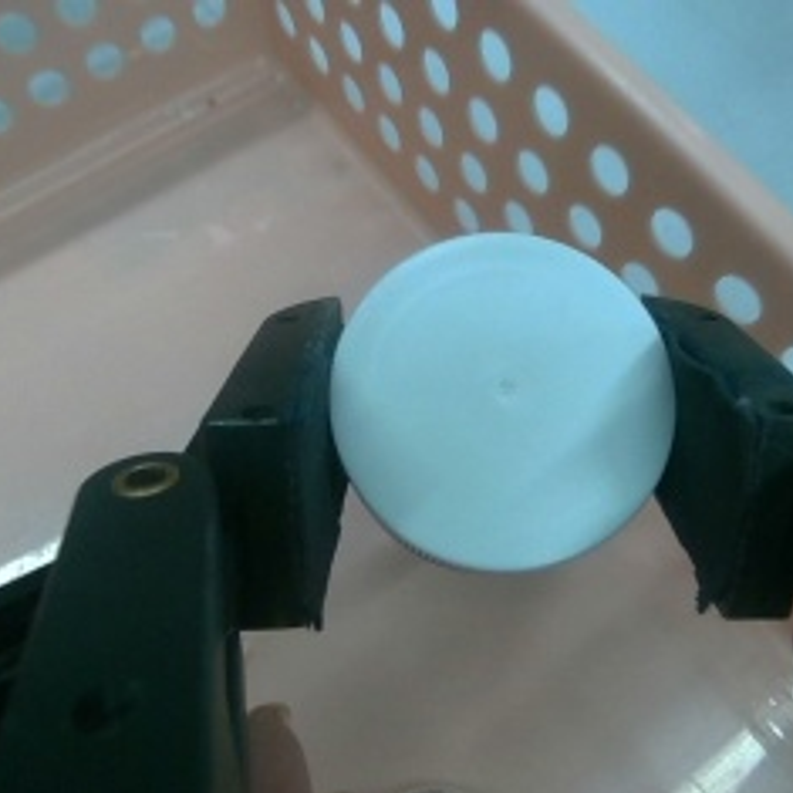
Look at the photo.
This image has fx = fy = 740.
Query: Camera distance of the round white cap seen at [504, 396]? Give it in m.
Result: 0.078 m
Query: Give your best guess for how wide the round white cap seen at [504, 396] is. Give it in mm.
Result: 38 mm
